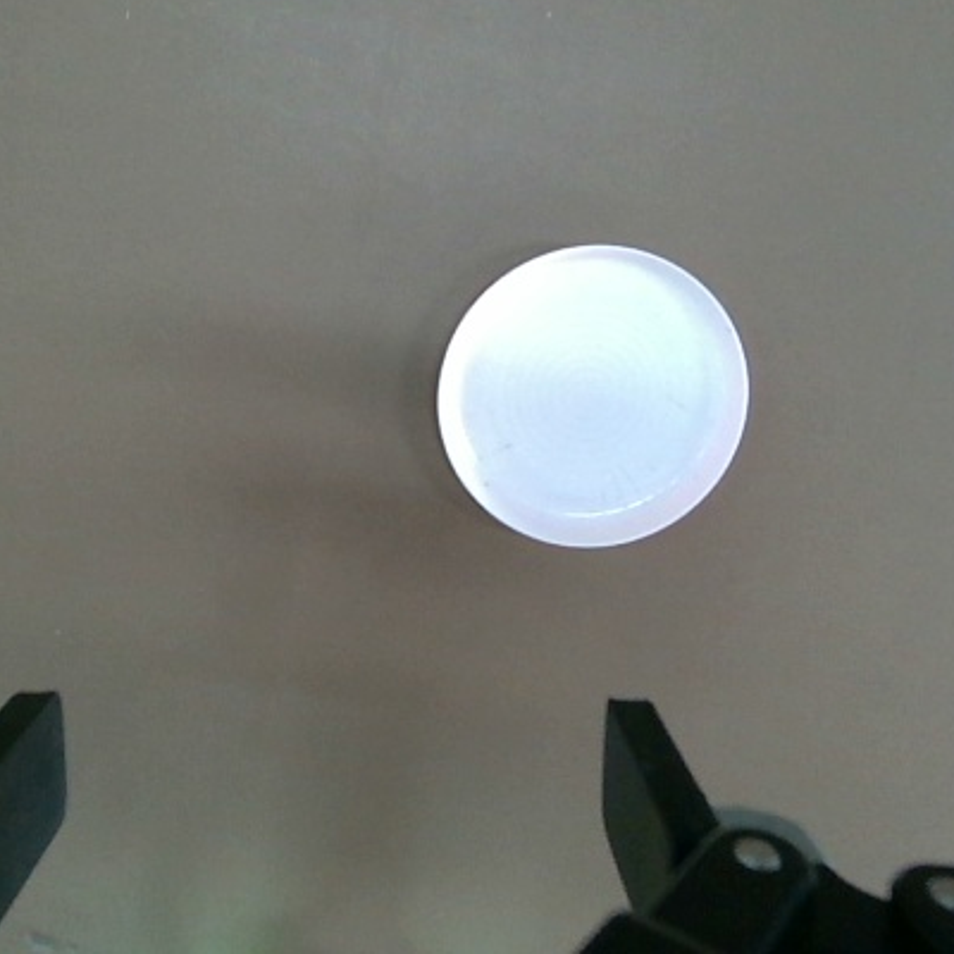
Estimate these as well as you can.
alignment offset from the gripper axis to the plate at pixel (592, 394) (inches; use signs: + is right and up): 5.1, 0.3
remaining gripper advance to the plate at pixel (592, 394) (inches): 15.8
